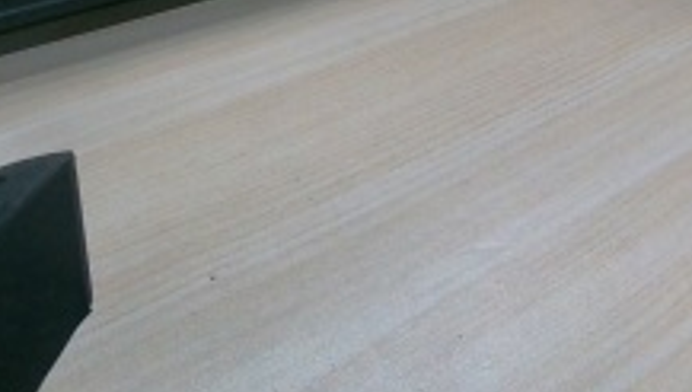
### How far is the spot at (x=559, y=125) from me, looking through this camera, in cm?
19.0cm from the camera.

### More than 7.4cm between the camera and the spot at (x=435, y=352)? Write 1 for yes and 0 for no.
1

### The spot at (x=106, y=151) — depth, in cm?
The depth is 17.4cm.

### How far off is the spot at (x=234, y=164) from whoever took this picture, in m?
0.173m from the camera.

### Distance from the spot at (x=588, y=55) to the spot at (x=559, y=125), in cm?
It's about 3.9cm.

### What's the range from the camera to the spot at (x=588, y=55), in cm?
Somewhere near 21.4cm.

